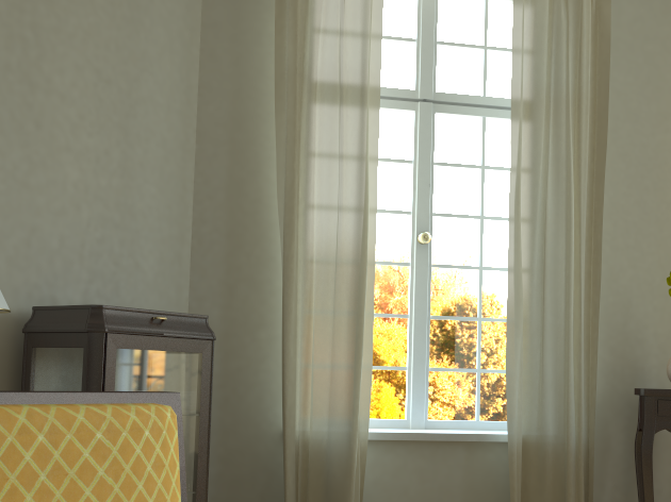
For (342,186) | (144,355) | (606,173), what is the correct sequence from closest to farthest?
1. (144,355)
2. (342,186)
3. (606,173)

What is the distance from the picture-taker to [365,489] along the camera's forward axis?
187 inches

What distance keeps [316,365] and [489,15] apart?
7.64ft

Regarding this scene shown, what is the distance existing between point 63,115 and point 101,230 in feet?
1.72

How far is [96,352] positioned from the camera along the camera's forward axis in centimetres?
361

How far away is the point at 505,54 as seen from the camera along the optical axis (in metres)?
5.49

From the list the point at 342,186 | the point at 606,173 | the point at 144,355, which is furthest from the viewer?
the point at 606,173

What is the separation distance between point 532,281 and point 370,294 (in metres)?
0.86

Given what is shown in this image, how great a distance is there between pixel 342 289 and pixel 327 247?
0.23m

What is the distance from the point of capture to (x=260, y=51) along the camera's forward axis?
4.95 m

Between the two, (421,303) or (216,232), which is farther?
(421,303)

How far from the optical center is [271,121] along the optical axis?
4.91 m

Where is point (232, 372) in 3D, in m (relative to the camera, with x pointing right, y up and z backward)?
(-0.51, -0.61, -4.72)

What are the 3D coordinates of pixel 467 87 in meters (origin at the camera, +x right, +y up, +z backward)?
(0.75, 0.93, -5.43)

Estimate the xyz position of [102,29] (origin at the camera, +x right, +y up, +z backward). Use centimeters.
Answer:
(-105, 100, -442)

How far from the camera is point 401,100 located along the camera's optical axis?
212 inches

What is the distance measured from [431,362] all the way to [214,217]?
1.44 metres

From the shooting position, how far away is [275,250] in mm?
4830

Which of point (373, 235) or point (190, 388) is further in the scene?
point (373, 235)

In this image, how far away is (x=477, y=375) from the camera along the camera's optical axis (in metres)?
5.21

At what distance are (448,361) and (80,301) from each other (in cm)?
205

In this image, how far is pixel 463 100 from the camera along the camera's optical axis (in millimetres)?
5400

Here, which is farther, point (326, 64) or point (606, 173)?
point (606, 173)
